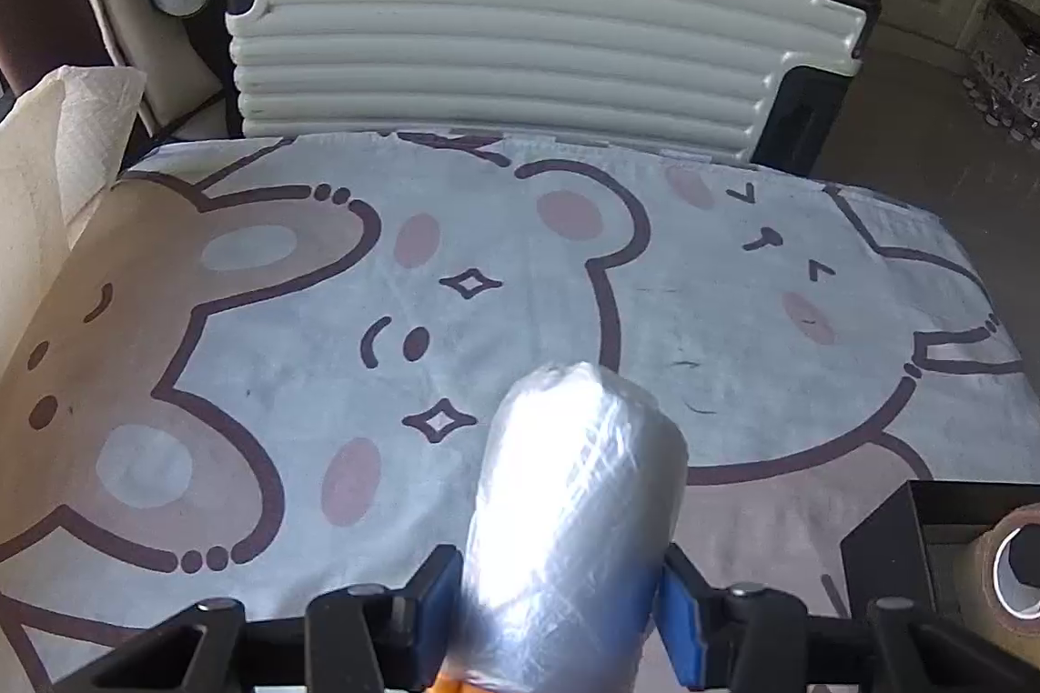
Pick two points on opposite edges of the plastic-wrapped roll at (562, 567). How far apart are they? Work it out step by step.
Actual size: about 3.7 cm
Endpoints: (466, 544), (658, 590)
Size in the image = sqrt((658 - 466)^2 + (590 - 544)^2) = 197 px
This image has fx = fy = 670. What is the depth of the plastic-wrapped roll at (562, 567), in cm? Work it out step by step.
Distance = focal length * actual size / size in the image = 670 * 3.7 / 197 = 12.6 cm
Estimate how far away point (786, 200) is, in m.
0.503
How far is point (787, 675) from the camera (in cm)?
6.9
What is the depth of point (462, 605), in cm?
11.6
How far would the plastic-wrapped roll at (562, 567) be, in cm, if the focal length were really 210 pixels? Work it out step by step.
Distance = focal length * actual size / size in the image = 210 * 3.7 / 197 = 3.9 cm
